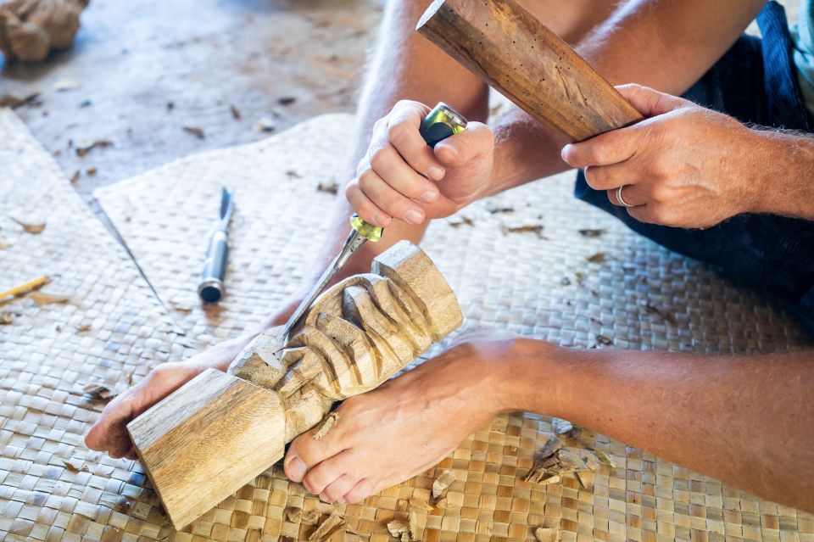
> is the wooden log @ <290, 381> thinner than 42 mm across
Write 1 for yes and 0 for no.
0
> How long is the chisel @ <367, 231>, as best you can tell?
226 mm.
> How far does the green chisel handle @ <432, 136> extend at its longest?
122 mm.
